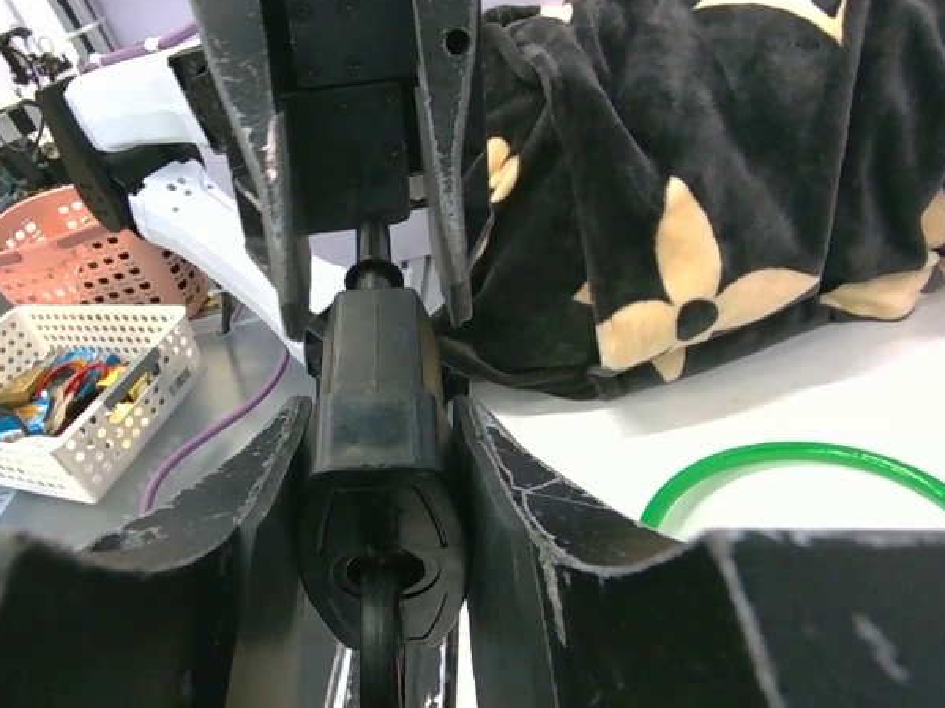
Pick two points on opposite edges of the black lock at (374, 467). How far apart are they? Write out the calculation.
Real span ~ 2.2 cm
Opposite edges: (307, 470), (451, 464)
Apparent span = sqrt((451 - 307)**2 + (470 - 464)**2) = 144 px
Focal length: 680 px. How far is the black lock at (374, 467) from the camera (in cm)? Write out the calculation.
Depth = focal length * real span / apparent span = 680 * 2.2 / 144 = 10.4 cm
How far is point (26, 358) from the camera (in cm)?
83.8
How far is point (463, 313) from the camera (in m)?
0.176
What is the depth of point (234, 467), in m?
0.101
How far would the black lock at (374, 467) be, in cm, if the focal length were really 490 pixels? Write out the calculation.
Depth = focal length * real span / apparent span = 490 * 2.2 / 144 = 7.5 cm
